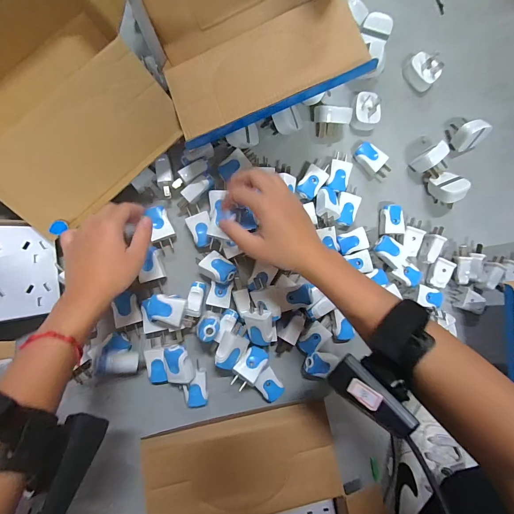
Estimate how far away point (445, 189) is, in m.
0.433
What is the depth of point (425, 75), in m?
0.443
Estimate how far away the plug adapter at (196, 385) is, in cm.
39.4
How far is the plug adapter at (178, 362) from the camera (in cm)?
38.0
